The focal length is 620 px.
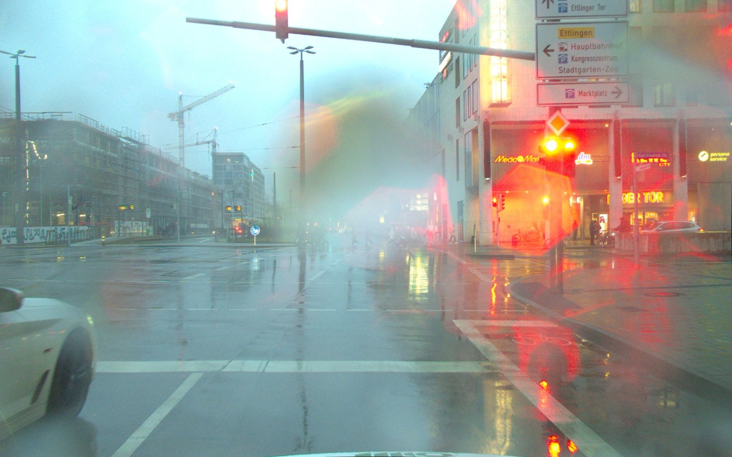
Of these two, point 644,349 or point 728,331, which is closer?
point 644,349

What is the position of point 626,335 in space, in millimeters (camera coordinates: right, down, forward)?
(3348, 1390, 8110)

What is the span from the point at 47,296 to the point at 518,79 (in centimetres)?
1145

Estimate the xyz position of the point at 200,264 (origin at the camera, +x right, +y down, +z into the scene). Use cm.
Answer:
(-1150, 252, 4125)

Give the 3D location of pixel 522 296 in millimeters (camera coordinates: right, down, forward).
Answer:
(3318, 1491, 13529)

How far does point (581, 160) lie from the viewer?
4836 cm

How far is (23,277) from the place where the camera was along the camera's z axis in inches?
148

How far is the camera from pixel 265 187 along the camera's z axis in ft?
139

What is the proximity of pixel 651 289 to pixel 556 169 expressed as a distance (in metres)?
35.9

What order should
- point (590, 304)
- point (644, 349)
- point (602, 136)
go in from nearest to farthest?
point (644, 349) → point (590, 304) → point (602, 136)

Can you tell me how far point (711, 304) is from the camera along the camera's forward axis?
10907 mm

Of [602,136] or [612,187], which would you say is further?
[602,136]

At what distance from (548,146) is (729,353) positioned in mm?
43163

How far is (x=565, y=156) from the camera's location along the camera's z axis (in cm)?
4850

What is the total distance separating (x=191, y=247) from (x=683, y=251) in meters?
29.7

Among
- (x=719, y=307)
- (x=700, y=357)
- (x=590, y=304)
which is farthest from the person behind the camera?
(x=590, y=304)

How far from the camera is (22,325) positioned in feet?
12.9

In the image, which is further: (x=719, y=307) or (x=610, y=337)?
(x=719, y=307)

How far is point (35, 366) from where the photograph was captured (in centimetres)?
403

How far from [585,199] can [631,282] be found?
47135mm

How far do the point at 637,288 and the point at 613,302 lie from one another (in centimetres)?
245

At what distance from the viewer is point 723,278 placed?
15.1 m

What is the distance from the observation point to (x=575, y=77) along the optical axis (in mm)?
13545
